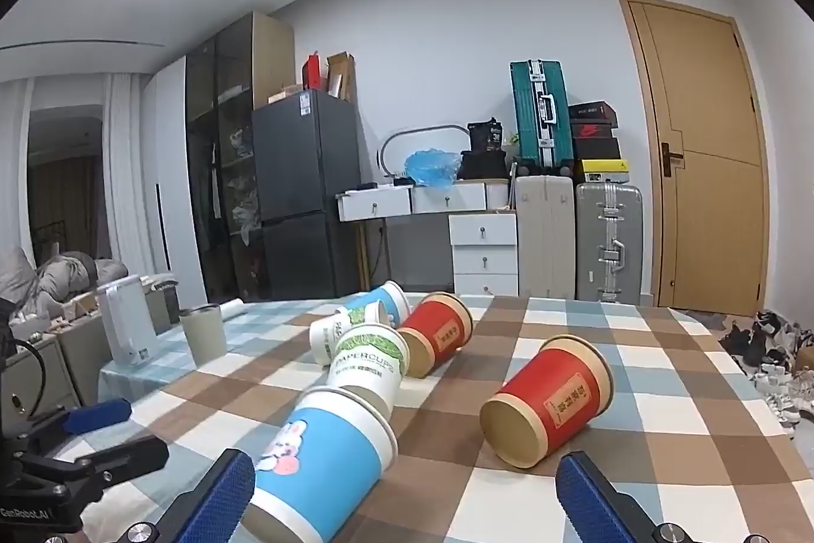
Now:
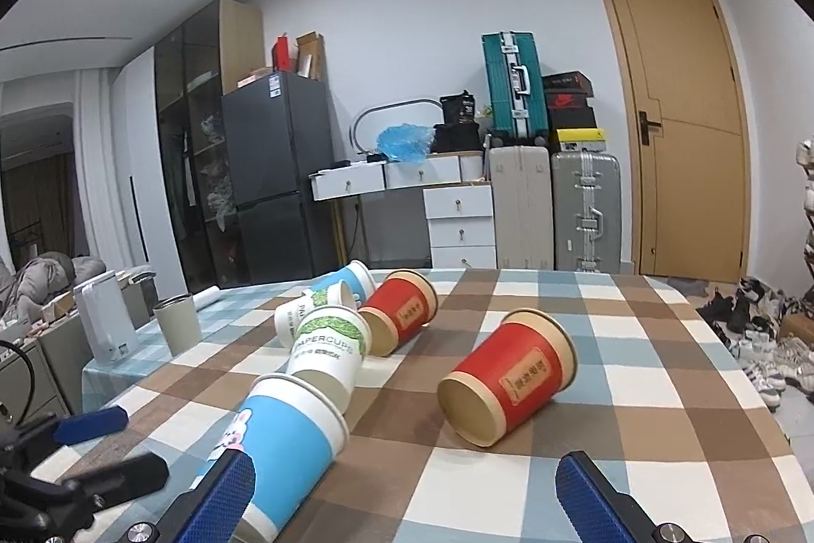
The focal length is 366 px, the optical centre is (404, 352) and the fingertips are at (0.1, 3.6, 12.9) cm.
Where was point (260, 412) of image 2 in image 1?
[313, 424]
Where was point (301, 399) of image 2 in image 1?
[355, 414]
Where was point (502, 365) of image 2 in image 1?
[546, 388]
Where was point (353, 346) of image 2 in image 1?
[394, 364]
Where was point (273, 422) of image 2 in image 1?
[326, 436]
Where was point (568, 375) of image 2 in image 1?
[605, 400]
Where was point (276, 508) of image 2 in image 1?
[325, 523]
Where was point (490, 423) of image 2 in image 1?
[534, 445]
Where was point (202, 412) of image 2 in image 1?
[232, 422]
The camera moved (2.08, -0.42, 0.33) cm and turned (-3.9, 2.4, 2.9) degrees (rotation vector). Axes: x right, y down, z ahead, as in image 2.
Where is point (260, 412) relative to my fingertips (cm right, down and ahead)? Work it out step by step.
In image 1: (313, 424)
Lens distortion: too large to triangulate
Estimated depth ≈ 18.6 cm
Right of the camera ≈ -7.8 cm
Down from the camera ≈ 3.3 cm
Offset = (right, down, depth) - fingertips = (-7.8, 3.3, 18.6) - (0.1, 3.6, 12.9) = (-7.9, -0.3, 5.7) cm
Would closing now pinch that exact spot? no
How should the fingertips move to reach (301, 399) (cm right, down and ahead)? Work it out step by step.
In image 1: (355, 414)
Lens distortion: too large to triangulate
Estimated depth ≈ 19.6 cm
Right of the camera ≈ -5.7 cm
Down from the camera ≈ 2.6 cm
Offset = (right, down, depth) - fingertips = (-5.7, 2.6, 19.6) - (0.1, 3.6, 12.9) = (-5.8, -1.0, 6.7) cm
Would closing now pinch that exact spot? no
